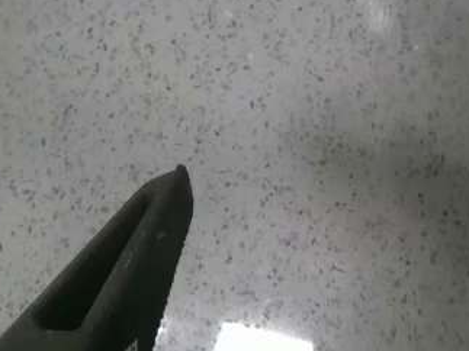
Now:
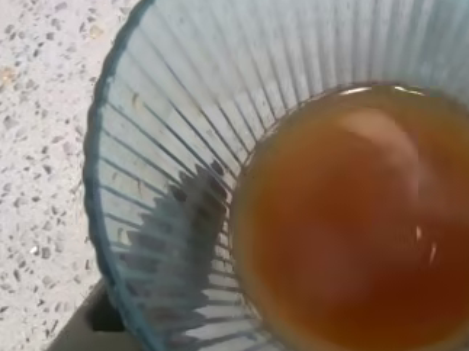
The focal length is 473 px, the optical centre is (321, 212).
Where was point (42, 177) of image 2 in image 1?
out of view
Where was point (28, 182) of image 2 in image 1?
out of view
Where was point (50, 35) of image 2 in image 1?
out of view
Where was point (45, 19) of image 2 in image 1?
out of view
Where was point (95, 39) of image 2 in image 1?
out of view
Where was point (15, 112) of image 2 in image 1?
out of view
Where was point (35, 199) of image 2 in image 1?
out of view
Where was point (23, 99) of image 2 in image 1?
out of view
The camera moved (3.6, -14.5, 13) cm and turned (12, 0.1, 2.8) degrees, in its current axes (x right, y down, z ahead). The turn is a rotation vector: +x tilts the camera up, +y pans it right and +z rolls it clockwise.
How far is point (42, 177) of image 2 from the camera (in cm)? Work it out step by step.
In image 1: out of view, so can't triangulate
Depth by eye ≈ 18.1 cm
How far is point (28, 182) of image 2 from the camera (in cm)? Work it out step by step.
In image 1: out of view, so can't triangulate
Depth by eye ≈ 18.1 cm
